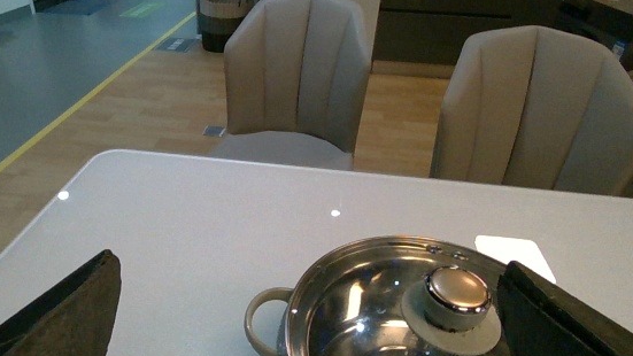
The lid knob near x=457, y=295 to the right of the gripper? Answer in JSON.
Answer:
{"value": true}
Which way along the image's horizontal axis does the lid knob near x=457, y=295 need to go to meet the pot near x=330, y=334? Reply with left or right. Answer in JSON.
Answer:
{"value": "left"}
